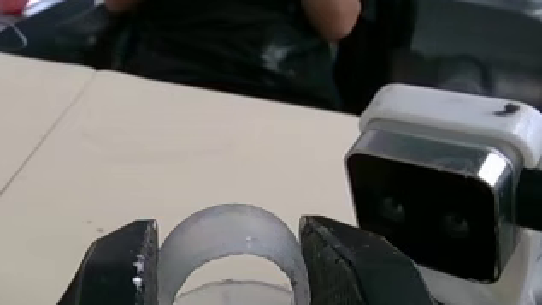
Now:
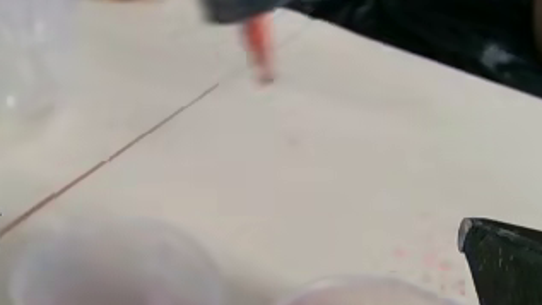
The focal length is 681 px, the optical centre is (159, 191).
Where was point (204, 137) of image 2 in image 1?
[6, 254]
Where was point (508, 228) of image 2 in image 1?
on the gripper
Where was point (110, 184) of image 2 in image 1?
out of view
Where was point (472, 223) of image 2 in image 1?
on the gripper
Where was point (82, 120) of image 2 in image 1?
out of view
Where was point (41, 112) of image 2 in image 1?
out of view
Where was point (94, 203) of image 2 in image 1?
out of view
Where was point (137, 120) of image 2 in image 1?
out of view
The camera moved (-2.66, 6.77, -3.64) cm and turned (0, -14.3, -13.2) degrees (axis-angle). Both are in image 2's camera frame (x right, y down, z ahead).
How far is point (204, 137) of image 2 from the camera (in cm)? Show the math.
Same point in image 1: (6, 254)
Lens distortion: small
Without the rotation = (6, 254) rotated by (0, 14.3, 13.2) degrees = (167, 236)
Parallax in y = 236 − 137 = 99 px
Pixels from centre = 236 − 191 = 45 px
Depth = (focal length × move down − pixels from centre × move ahead) ÷ parallax = (681 × 6.77 − 45 × (-3.64)) ÷ 99 = (4610.37 − (-163.8)) ÷ 99 = 4774.17 ÷ 99 = 48.2 cm
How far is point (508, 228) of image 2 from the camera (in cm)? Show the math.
Same point in image 1: it moves with the camera, so can't triangulate
Depth by eye ≈ 9.0 cm
